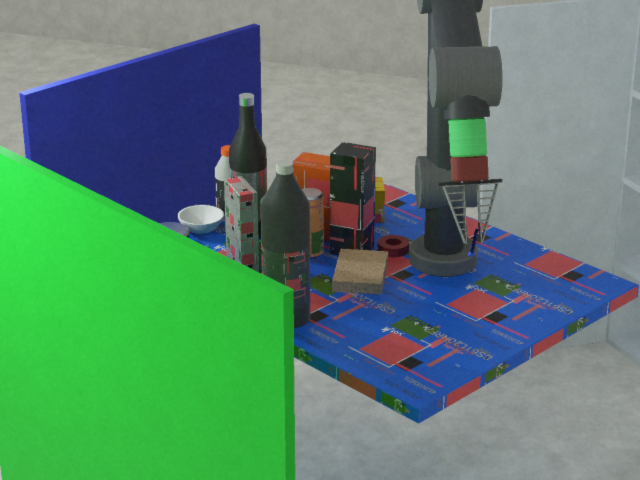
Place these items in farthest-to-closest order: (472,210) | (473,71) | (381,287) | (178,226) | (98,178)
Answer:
(472,210) → (98,178) → (178,226) → (381,287) → (473,71)

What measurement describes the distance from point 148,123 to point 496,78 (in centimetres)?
105.4

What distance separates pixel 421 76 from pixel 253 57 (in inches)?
100.37

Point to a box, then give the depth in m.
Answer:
[360,271], 2.840 m

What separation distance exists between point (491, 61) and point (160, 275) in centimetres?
66.8

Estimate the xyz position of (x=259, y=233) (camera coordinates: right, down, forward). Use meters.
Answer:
(-0.124, -0.013, 3.016)

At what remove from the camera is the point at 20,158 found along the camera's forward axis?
253.5 centimetres

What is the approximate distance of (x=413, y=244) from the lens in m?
2.920

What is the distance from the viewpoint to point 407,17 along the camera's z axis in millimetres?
5836

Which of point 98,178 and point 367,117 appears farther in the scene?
point 367,117

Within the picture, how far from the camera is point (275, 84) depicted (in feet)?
19.259

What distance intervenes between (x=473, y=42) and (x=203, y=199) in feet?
3.648

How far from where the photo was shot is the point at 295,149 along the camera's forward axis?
17.296 feet

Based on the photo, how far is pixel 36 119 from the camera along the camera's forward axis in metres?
3.062

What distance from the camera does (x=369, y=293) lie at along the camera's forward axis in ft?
9.213

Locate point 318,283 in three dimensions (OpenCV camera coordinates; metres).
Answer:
(-0.003, 0.084, 2.847)

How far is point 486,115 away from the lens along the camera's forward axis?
8.218ft

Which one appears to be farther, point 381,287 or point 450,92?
point 381,287
